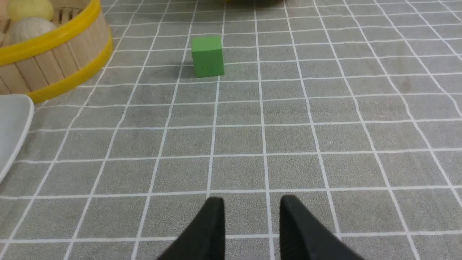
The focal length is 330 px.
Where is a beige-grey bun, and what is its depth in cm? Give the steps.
Position in the image: (31, 27)
Opposite edges: (10, 34), (49, 20)
Size in pixels = sqrt((49 - 10)^2 + (34 - 20)^2) = 41 px
Actual size: about 4.7 cm
Distance = focal length * actual size / size in pixels = 330 * 4.7 / 41 = 37.8 cm
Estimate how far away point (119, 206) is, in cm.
26.4
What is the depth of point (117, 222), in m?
0.25
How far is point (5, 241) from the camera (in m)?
0.24
